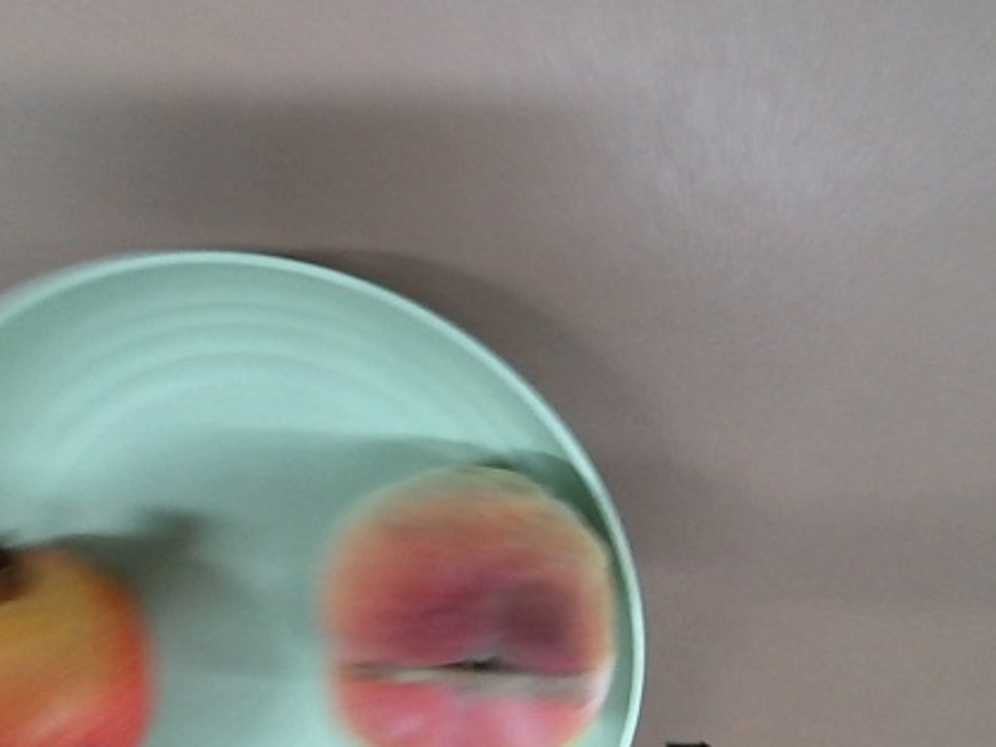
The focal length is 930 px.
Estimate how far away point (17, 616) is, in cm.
23.9
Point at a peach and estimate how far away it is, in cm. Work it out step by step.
Position in the image: (465, 590)
Opposite edges: (328, 641), (614, 610)
Size in pixels = sqrt((614 - 328)**2 + (641 - 610)**2) = 288 px
True size ~ 7.2 cm
Depth = focal length * true size / size in pixels = 930 * 7.2 / 288 = 23.2 cm
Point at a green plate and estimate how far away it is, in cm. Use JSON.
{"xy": [178, 413], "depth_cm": 27.2}
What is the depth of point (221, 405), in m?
0.271
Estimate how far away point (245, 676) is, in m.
0.297
